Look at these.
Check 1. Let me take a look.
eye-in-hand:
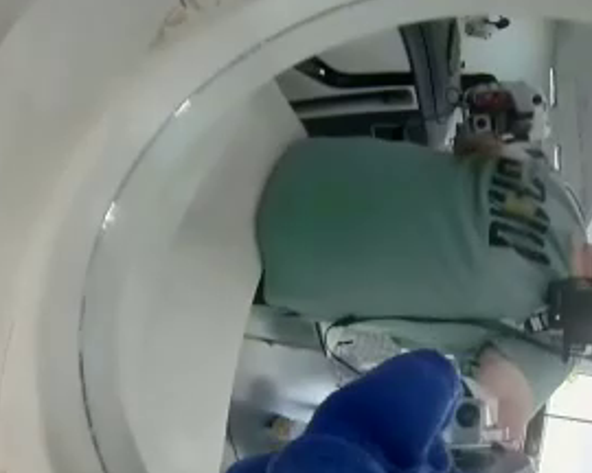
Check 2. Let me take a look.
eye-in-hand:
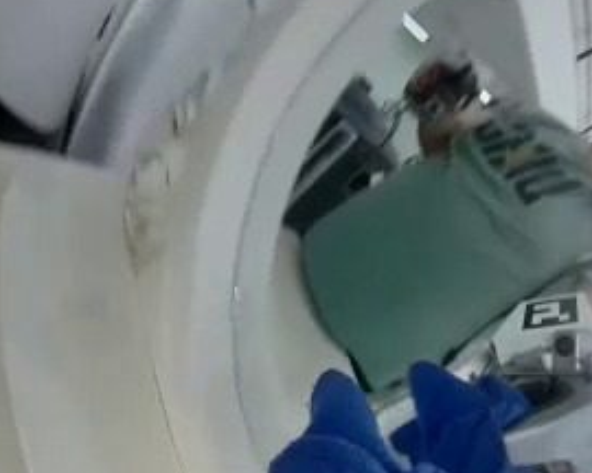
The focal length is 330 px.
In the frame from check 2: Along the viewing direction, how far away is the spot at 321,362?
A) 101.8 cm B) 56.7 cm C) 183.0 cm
B)
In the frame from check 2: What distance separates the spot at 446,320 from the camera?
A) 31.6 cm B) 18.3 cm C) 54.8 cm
C)
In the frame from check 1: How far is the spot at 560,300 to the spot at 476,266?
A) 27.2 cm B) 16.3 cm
B)
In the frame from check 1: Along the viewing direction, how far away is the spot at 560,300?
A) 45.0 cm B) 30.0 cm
A)
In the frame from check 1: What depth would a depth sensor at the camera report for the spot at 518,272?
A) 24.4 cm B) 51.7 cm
B)
